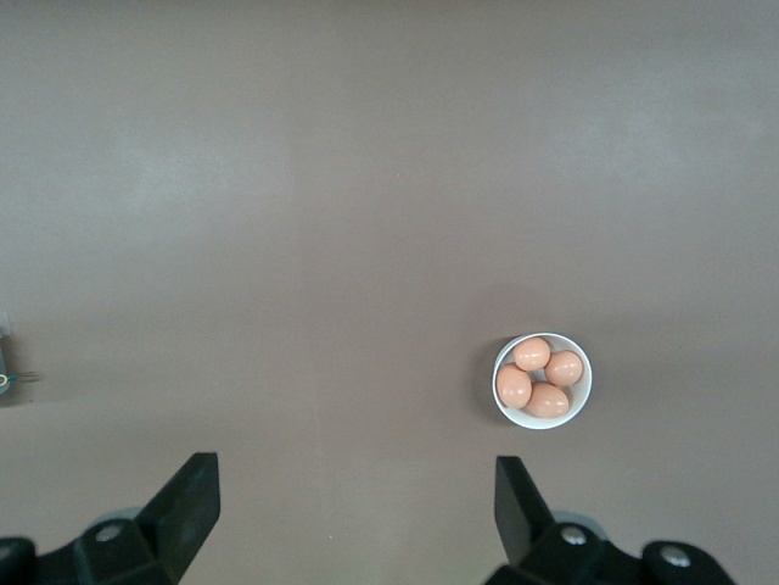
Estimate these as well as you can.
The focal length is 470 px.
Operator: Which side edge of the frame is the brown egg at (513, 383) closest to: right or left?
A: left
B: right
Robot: B
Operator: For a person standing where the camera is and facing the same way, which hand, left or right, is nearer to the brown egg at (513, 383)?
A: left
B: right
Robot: B
